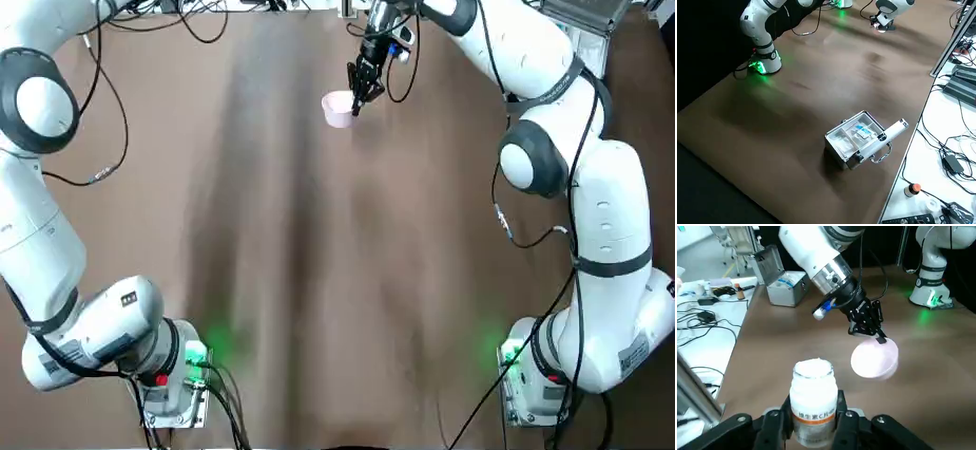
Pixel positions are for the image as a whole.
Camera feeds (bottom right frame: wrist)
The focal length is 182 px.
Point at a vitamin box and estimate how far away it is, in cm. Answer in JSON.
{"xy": [813, 401], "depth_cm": 11.1}
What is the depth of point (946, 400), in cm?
55.6
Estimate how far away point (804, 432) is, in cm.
12.0
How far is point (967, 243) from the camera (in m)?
0.749
